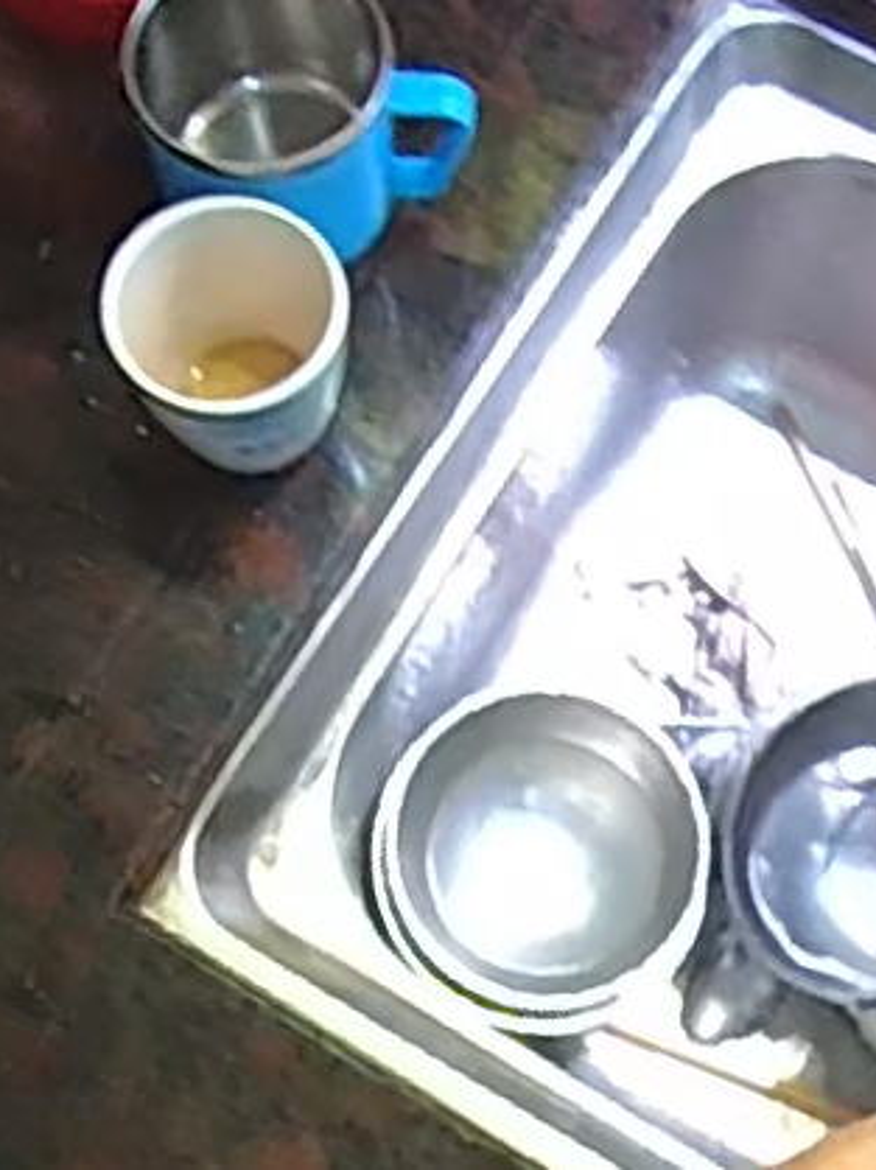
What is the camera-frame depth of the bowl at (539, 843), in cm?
66.2
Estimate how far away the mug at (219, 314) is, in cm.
53.1
